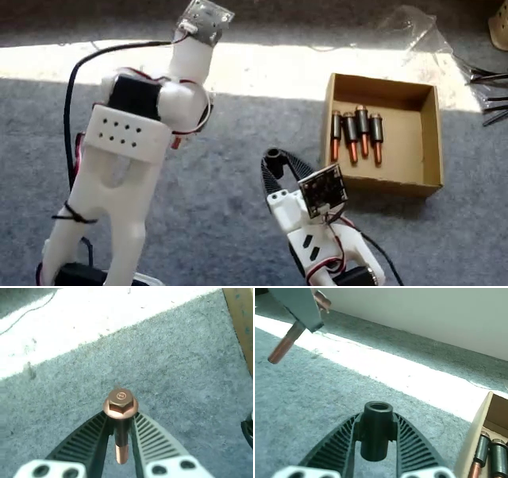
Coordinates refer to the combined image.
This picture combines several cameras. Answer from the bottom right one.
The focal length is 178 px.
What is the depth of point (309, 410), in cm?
25.8
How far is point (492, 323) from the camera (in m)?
0.38
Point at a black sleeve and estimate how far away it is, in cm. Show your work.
Position in the image: (377, 435)
Edges: (376, 401), (376, 461)
Apparent size = 461 - 401 = 60 px
Actual size ~ 4.1 cm
Depth = focal length * actual size / apparent size = 178 * 4.1 / 60 = 12.2 cm
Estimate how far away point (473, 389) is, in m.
0.32
